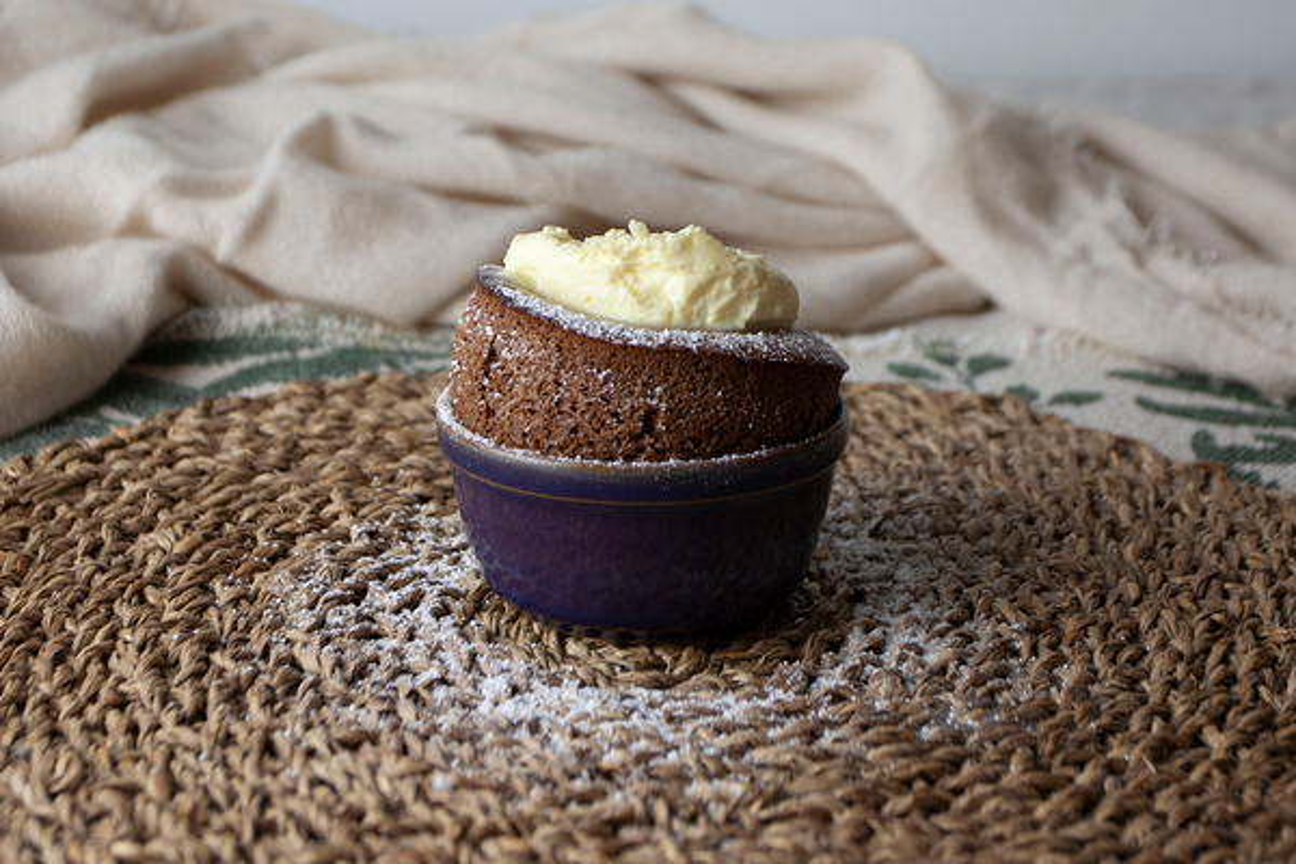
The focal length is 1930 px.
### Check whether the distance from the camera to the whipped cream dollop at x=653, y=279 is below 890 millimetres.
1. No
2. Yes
2. Yes

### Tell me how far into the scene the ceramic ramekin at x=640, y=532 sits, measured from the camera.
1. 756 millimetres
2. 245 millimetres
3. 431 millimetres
3. 431 millimetres

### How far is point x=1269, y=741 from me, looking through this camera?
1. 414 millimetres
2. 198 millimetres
1. 414 millimetres

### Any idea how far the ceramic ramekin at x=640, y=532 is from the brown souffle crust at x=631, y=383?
33 millimetres

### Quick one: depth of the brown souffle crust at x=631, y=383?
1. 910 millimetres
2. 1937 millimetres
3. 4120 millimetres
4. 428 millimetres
4. 428 millimetres

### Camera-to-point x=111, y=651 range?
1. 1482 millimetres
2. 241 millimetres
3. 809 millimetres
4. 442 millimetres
4. 442 millimetres

